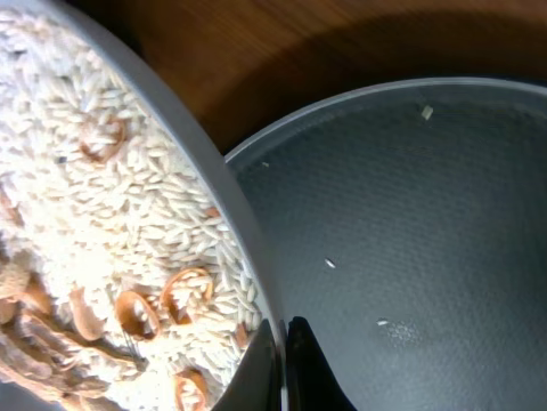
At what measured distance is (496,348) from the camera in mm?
261

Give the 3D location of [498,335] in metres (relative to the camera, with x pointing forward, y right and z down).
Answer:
(0.255, 0.161, 0.093)

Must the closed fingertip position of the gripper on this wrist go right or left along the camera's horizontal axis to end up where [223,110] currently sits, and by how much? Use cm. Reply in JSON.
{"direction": "left", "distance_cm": 3.2}

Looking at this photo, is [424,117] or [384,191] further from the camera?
[384,191]

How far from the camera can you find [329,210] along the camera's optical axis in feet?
0.753

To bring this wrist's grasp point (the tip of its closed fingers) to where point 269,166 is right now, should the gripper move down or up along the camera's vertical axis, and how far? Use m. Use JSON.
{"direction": "up", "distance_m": 0.057}

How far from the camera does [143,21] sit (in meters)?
0.198

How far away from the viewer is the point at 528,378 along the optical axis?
27.0 cm

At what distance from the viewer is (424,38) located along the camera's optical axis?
0.183m

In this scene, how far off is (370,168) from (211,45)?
0.111m

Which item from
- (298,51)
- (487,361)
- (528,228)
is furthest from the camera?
(487,361)

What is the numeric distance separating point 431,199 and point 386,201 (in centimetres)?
2.6

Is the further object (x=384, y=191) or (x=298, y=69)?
(x=384, y=191)

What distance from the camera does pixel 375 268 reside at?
0.243m

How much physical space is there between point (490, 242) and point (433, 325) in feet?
0.242

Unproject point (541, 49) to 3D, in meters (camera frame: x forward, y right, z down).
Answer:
(0.178, 0.134, -0.078)

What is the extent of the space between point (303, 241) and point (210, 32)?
134mm

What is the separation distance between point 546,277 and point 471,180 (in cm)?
9.1

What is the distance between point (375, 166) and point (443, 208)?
5.1 cm

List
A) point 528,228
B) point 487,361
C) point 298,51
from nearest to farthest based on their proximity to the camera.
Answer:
point 298,51 < point 528,228 < point 487,361

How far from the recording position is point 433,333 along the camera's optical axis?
26.0 centimetres

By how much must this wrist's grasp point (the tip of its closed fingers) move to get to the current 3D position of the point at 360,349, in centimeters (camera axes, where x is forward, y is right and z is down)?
(17.9, 6.2, 7.4)

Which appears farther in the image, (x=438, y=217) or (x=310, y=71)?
(x=438, y=217)

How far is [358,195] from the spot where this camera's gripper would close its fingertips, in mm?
142

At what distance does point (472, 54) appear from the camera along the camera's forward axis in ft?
0.601

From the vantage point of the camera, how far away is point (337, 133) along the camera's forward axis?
0.207 metres

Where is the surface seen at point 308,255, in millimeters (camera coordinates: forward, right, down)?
(246, 23, 33)
